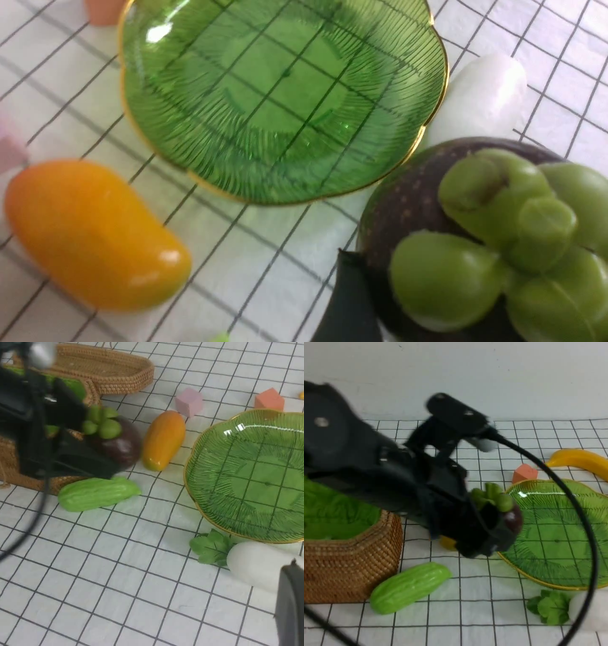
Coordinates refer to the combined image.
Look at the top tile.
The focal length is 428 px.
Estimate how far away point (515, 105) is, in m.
0.356
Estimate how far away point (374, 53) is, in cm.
38.9
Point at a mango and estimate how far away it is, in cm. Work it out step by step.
Location: (89, 233)
Endpoints: (29, 167), (156, 305)
Apparent size = √((156 − 29)² + (305 − 167)²) = 188 px
Real size ≈ 12.4 cm
Depth = focal length × real size ÷ apparent size = 428 × 12.4 ÷ 188 = 28.2 cm
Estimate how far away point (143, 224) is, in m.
0.276
